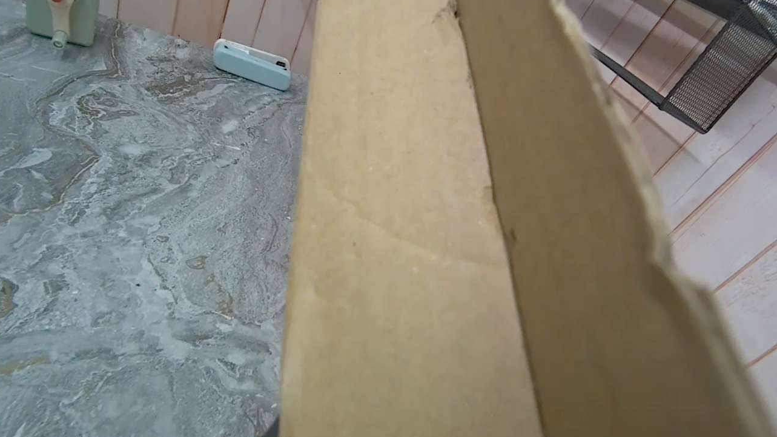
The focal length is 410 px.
Input: What's the left-right separation from the fingertips to the paper box at (402, 204) (centimeters)?
Output: left: 0.3
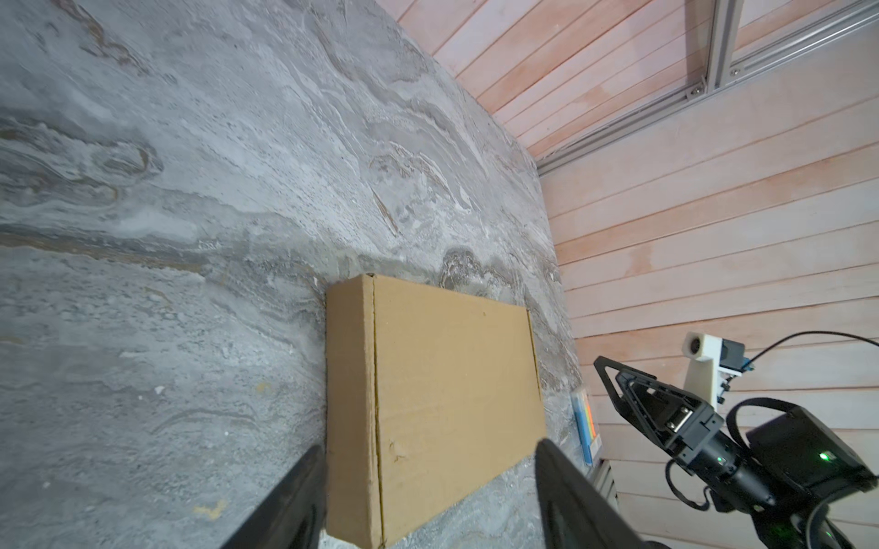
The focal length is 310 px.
Input: What's the left-right separation from the fingertips to the paper box at (452, 380) (centimeters)?
Output: right: 2.1
